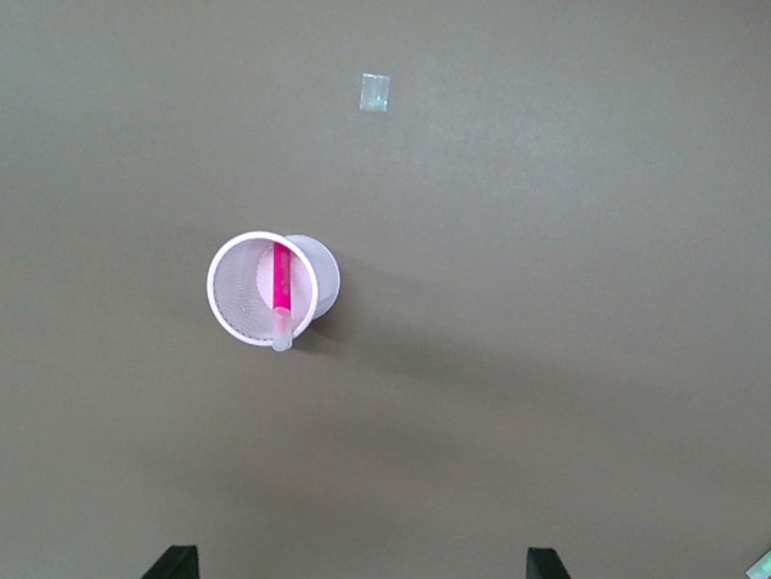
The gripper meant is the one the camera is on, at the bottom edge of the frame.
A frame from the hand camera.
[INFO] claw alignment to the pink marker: Left: 8 centimeters; up: 5 centimeters
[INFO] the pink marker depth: 43 centimeters
